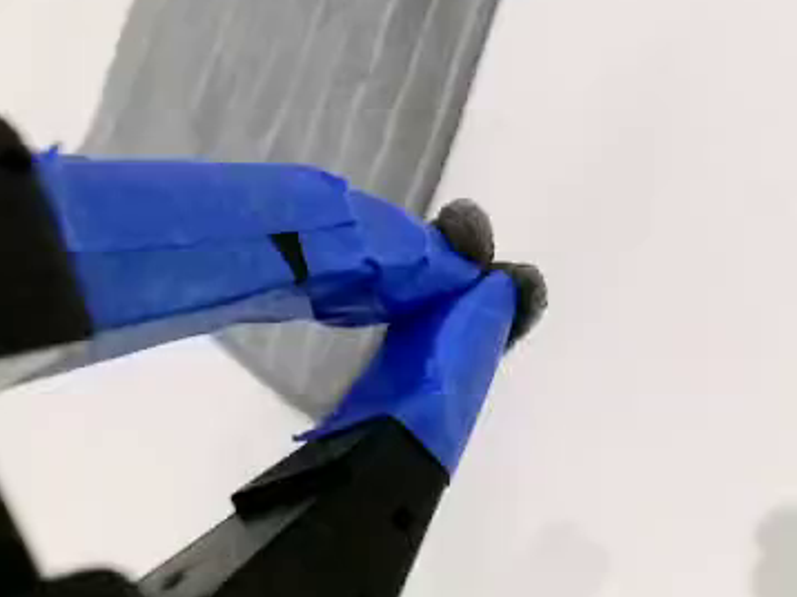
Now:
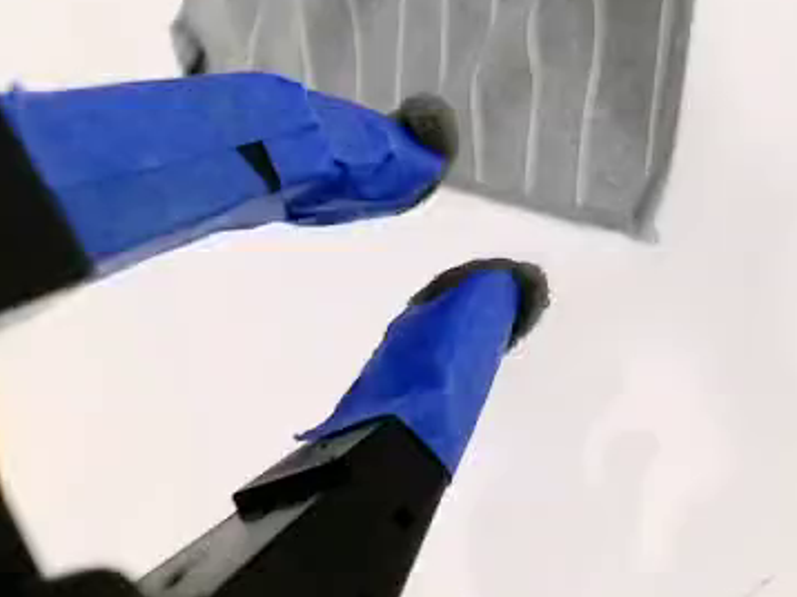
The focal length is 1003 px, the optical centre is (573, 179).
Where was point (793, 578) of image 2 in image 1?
out of view
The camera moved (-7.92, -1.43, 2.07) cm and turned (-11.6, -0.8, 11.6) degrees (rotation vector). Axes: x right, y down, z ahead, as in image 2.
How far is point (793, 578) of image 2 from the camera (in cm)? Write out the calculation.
Match in image 1: out of view, so can't triangulate
Estimated depth: about 28.9 cm
